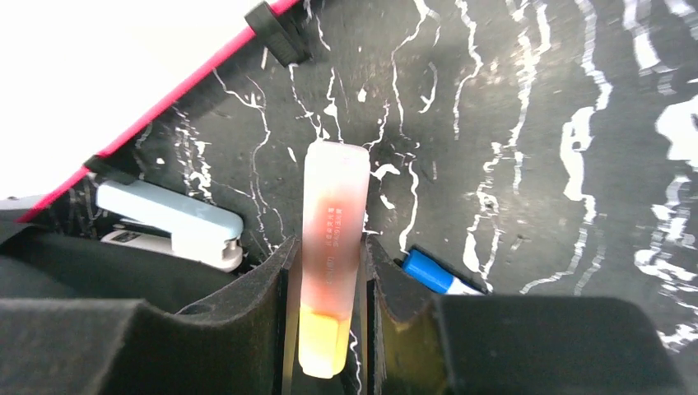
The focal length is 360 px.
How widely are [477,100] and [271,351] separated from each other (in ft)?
0.578

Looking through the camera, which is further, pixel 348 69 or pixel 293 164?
pixel 293 164

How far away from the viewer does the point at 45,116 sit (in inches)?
7.95

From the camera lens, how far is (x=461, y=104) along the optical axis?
0.667ft

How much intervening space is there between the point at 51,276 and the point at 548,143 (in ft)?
0.972

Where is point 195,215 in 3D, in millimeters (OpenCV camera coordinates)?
(-103, 9, 238)

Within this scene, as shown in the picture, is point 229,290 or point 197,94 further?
point 197,94

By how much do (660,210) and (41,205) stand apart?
1.341 feet

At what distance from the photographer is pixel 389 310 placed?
6.9cm

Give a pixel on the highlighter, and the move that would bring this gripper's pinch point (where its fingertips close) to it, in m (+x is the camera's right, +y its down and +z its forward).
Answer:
(332, 222), offset (0.002, -0.010, -0.015)

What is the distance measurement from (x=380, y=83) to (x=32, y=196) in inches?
10.30

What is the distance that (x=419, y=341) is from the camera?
4.5 cm

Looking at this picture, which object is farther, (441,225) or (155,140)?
(155,140)

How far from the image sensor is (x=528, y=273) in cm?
22.6

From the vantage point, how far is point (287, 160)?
0.237m

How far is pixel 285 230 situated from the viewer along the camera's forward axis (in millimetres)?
254

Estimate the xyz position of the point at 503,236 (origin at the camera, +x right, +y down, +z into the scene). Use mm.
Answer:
(96, 22, 222)

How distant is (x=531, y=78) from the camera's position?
19.2 cm
